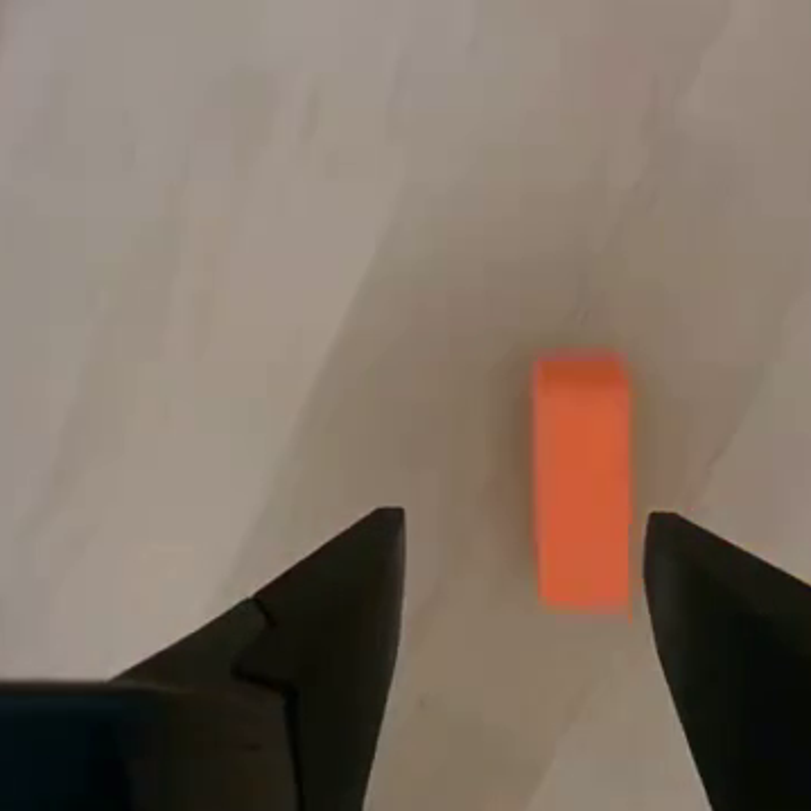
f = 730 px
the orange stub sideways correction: right by 2 centimeters
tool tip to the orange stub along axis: 5 centimeters
